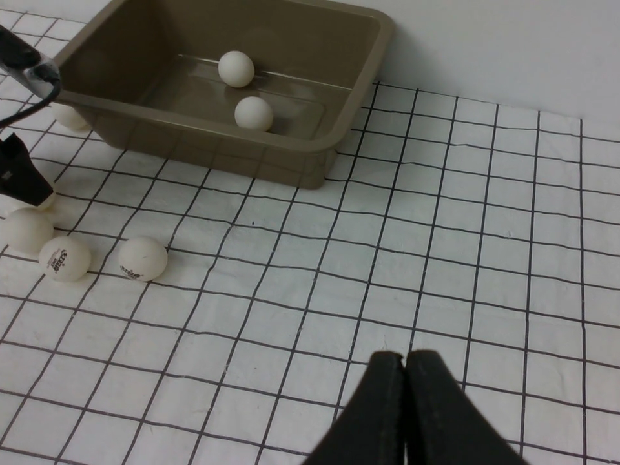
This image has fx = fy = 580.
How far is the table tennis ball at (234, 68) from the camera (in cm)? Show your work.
True span ≈ 4.1 cm
Opposite edges: (222, 56), (249, 82)
Span in pixels = √((249 − 222)² + (82 − 56)²) = 37 px
Depth = focal length × true span ÷ span in pixels = 580 × 4.1 ÷ 37 = 64.3 cm
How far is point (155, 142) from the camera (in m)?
0.58
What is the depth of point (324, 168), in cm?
56.9
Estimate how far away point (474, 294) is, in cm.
52.4
